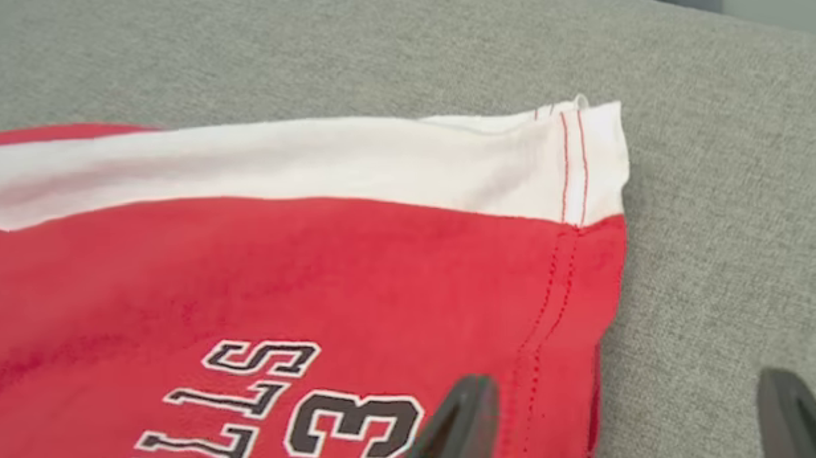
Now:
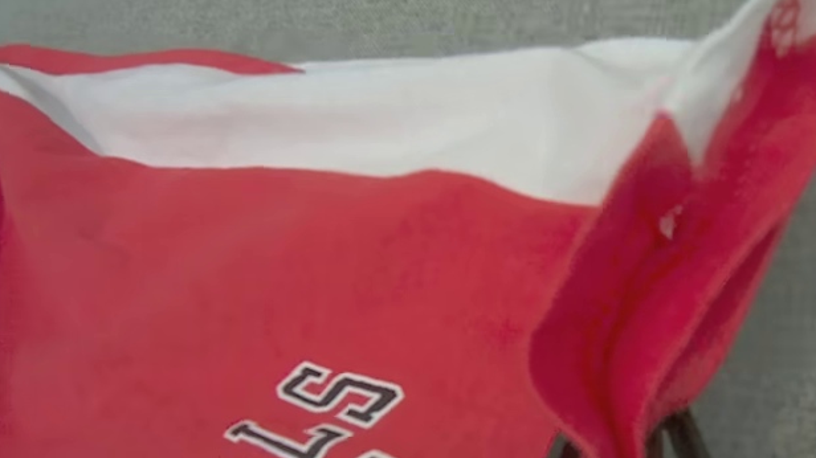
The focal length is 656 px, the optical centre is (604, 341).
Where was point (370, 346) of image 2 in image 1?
moved
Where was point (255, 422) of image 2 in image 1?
moved
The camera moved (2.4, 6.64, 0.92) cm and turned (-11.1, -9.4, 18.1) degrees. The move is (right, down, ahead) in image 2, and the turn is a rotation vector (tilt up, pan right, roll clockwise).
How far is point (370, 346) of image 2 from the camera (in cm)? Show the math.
Match in image 1: it moved, so can't triangulate
Estimated depth ≈ 12.4 cm
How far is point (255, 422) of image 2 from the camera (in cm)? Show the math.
Match in image 1: it moved, so can't triangulate
Estimated depth ≈ 12.5 cm
